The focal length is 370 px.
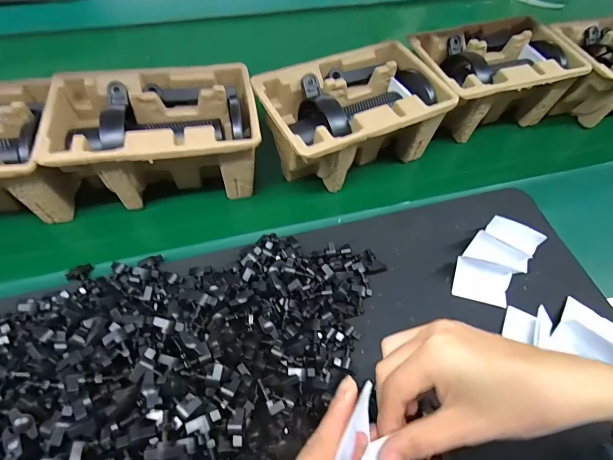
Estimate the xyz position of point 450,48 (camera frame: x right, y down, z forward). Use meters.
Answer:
(0.208, -0.261, 0.534)

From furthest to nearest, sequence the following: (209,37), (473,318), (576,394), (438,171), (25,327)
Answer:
(209,37)
(438,171)
(473,318)
(25,327)
(576,394)

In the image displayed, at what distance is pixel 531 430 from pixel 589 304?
0.971 ft

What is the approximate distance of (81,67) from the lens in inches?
37.34

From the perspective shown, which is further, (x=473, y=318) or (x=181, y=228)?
(x=181, y=228)

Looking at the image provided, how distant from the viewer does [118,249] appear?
48.5 cm

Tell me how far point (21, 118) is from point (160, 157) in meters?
0.181

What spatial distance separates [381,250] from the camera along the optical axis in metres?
0.455

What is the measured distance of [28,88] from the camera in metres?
0.433

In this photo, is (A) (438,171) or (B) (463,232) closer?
(B) (463,232)

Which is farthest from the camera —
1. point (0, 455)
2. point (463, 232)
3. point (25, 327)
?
point (463, 232)

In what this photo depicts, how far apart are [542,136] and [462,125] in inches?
7.32

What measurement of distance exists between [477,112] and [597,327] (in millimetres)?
302

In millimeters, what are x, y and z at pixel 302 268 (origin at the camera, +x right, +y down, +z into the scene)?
(-5, 41, 395)

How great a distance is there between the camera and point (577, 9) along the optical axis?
0.827 m

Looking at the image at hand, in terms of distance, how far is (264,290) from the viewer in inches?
14.63

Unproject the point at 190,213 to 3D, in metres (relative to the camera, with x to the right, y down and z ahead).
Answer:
(-0.154, -0.022, 0.487)

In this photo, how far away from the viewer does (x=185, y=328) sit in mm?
331

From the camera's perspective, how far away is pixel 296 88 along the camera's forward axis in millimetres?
469

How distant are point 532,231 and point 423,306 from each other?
16.0cm

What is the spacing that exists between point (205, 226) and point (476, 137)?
452 millimetres

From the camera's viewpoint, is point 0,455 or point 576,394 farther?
point 0,455

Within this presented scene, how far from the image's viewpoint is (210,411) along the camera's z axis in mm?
287
